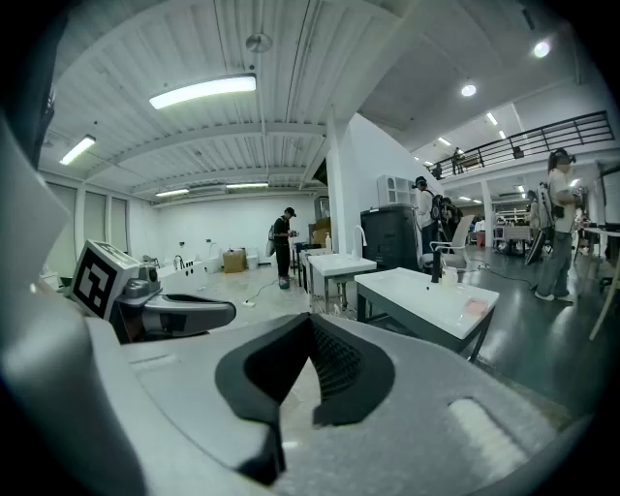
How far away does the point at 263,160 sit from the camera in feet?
9.747

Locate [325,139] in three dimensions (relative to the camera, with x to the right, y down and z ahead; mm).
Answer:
(258, -1670, 2050)

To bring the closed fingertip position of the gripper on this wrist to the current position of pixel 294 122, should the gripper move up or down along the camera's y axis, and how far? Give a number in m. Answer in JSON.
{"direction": "up", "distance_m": 1.919}

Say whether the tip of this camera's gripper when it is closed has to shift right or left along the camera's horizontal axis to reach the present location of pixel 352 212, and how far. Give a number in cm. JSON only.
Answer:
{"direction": "right", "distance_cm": 52.3}

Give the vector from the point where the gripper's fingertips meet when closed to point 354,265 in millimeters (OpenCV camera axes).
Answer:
(356, 125, 1015)

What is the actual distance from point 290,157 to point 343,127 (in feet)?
5.283

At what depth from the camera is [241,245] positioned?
4.474m

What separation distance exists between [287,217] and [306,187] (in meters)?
1.954

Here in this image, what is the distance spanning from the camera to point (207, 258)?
4243 mm

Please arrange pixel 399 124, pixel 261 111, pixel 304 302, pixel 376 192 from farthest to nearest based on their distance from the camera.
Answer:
pixel 399 124 > pixel 376 192 > pixel 304 302 > pixel 261 111

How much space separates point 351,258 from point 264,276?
8.908 ft

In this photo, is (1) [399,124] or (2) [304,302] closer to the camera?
(2) [304,302]

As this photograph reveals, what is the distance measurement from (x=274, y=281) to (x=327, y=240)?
1.754m

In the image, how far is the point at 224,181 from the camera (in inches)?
143.79

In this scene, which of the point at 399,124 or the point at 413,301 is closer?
the point at 413,301

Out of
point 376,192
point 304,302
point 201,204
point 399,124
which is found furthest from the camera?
point 399,124

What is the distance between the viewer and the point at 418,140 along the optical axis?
476.3 centimetres

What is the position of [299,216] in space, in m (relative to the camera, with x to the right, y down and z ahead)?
(-0.331, -0.887, 4.770)

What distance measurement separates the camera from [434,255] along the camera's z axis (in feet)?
2.112

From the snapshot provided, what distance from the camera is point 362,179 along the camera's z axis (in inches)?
103.50

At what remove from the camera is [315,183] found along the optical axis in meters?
4.234

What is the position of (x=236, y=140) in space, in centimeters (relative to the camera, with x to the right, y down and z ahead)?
(-128.8, -181.0, 212.4)

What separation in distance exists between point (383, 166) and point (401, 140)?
4909 millimetres

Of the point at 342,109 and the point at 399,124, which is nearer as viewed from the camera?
the point at 342,109

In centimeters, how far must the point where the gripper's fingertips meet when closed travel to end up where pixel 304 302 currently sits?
221.3

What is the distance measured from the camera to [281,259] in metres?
2.880

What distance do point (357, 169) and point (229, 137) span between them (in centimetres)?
229.1
